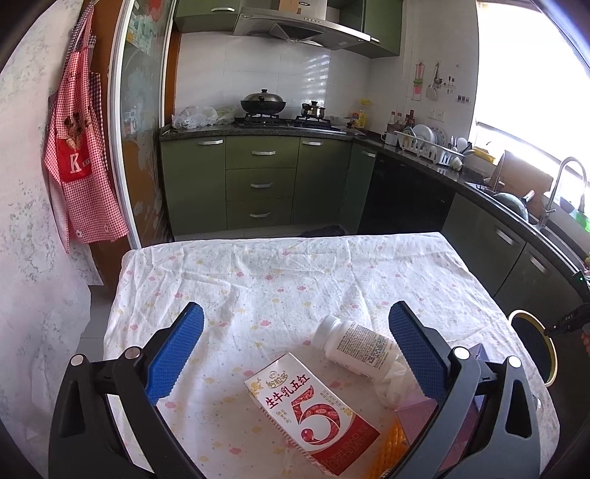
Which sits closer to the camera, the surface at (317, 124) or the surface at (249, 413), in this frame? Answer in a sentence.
The surface at (249, 413) is closer.
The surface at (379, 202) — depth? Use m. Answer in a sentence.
The camera is 1.31 m from the surface at (379, 202).
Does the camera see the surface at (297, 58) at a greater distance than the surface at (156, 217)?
Yes.
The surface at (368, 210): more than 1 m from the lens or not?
Yes.
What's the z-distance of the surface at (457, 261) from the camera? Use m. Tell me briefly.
Looks like 0.39 m.
